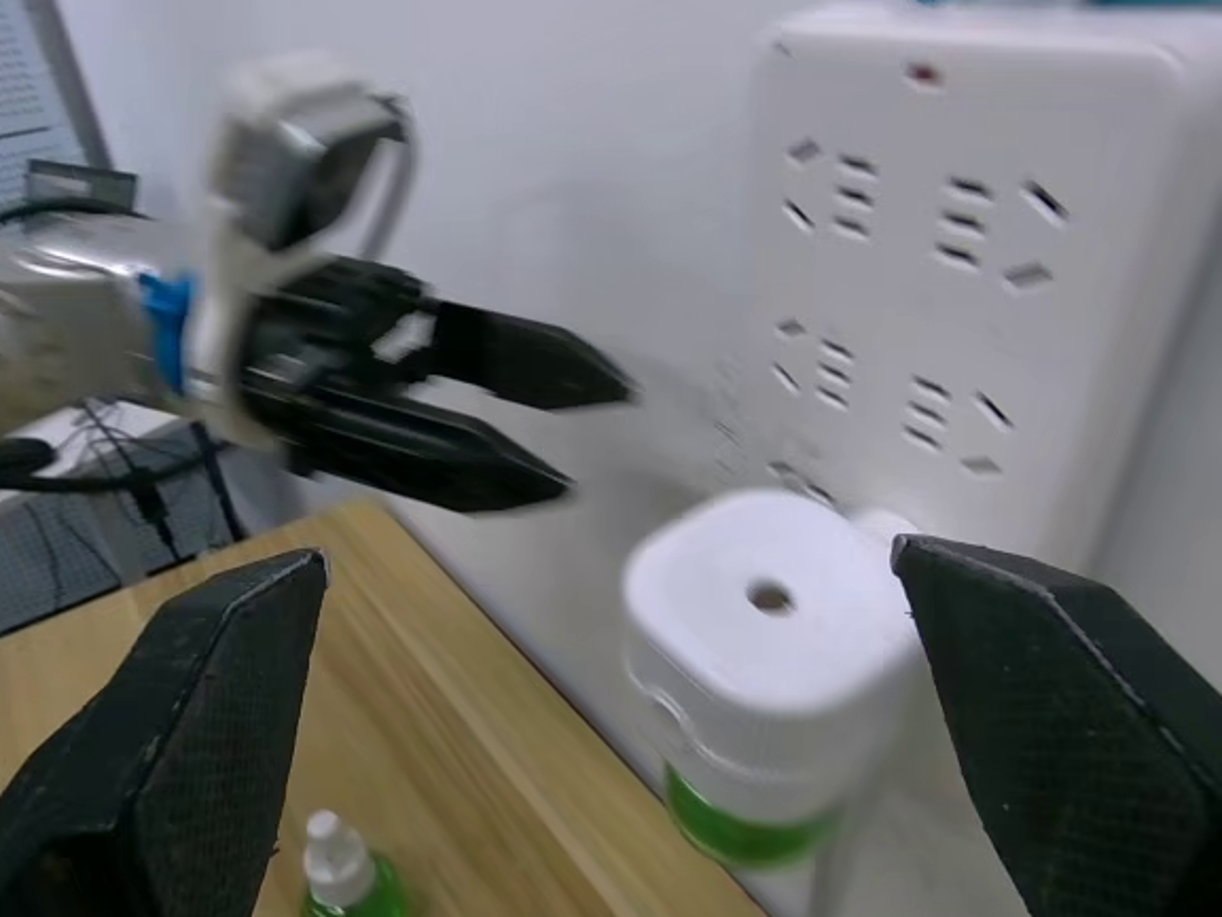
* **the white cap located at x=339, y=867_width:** 2.6 cm
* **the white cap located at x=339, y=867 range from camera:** 34.1 cm
